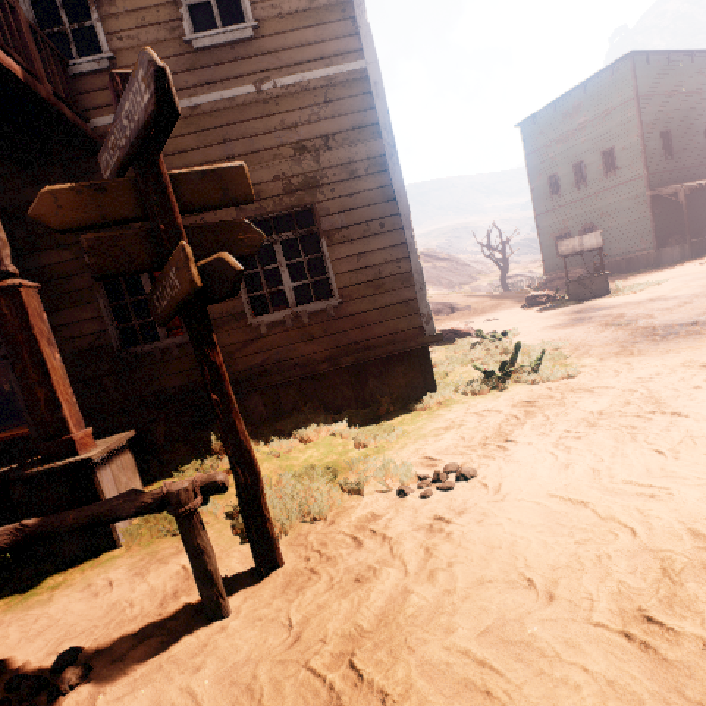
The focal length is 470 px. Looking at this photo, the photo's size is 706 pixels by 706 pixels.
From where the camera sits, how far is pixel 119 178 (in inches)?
123

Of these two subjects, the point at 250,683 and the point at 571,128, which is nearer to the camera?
the point at 250,683

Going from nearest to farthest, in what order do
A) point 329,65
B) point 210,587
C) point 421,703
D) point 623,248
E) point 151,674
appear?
point 421,703, point 151,674, point 210,587, point 329,65, point 623,248

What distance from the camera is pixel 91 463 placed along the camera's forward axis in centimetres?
439

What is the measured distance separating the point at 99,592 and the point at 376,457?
118 inches

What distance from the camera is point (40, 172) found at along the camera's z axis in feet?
22.5

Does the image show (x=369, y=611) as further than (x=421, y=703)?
Yes

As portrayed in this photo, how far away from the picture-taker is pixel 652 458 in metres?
3.65

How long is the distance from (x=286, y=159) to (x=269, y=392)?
3.46 m

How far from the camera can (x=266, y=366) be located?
7.26 m

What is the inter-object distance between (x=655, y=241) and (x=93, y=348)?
95.3 feet

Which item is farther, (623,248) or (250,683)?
(623,248)

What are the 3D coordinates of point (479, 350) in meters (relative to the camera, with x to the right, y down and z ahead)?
(3.03, -0.03, 11.27)

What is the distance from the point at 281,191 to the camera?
23.3 ft

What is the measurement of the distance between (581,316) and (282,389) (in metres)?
9.77

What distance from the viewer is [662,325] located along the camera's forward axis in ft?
30.1

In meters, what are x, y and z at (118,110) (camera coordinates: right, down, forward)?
(-1.38, -1.41, 2.91)

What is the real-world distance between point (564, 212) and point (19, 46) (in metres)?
31.8

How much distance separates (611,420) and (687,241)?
2594 centimetres

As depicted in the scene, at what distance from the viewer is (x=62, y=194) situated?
3.01m

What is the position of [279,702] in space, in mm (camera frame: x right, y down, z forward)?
(-346, 1644, 2077)

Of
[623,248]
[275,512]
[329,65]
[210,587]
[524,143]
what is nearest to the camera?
[210,587]

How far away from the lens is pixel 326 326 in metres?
7.29
